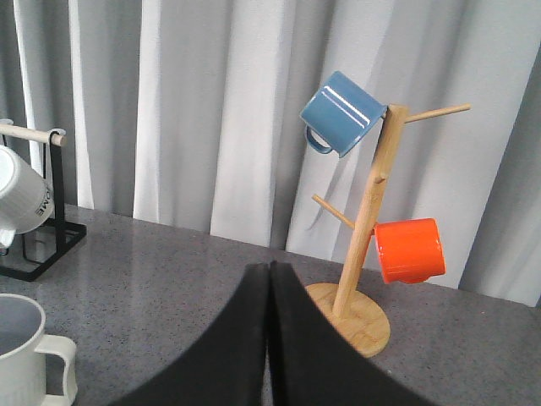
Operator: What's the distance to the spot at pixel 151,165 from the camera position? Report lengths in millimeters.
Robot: 667 millimeters
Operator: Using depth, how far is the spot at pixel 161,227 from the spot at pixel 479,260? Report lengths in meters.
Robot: 0.520 meters
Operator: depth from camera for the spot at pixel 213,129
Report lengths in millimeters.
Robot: 673 millimeters
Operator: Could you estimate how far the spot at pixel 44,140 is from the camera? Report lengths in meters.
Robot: 0.521 meters
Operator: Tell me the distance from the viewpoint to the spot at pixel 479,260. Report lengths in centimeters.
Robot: 66.2 centimeters
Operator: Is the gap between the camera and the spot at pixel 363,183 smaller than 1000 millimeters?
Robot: yes
